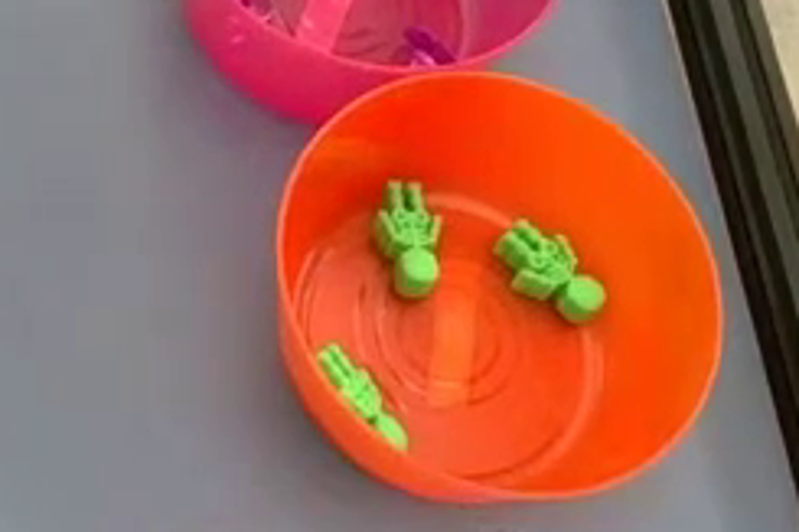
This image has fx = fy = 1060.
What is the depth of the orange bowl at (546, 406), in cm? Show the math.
Real size: about 11.5 cm
Edges: (278, 287), (719, 287)
Size in the image = 719 - 278 = 441 px
Depth = focal length * real size / size in the image = 1060 * 11.5 / 441 = 27.6 cm
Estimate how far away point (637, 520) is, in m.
0.299
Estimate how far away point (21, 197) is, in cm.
29.6
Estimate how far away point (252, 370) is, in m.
0.292
